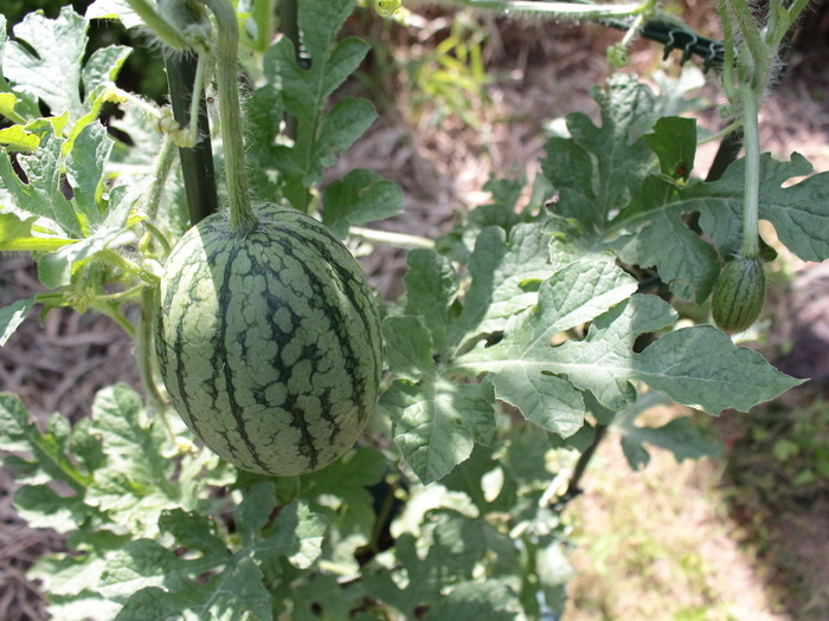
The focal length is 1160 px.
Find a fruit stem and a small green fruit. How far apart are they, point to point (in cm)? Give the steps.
Fruit stem: pixel (751, 175), depth ≈ 61.3 cm
Small green fruit: pixel (739, 295), depth ≈ 61.4 cm
Difference in the image plane ≈ 6.4 cm
Depth difference = 61.4 − 61.3 = 0.1 cm
Straight-line distance = √(difference in the image plane² + depth difference²) = √(6.4² + 0.1²) = 6.4 cm
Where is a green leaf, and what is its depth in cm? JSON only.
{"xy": [547, 363], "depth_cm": 61.4}
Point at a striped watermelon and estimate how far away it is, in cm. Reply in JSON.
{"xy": [269, 341], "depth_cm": 53.6}
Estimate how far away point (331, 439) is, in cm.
57.3
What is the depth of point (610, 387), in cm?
59.0
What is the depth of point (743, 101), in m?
0.629
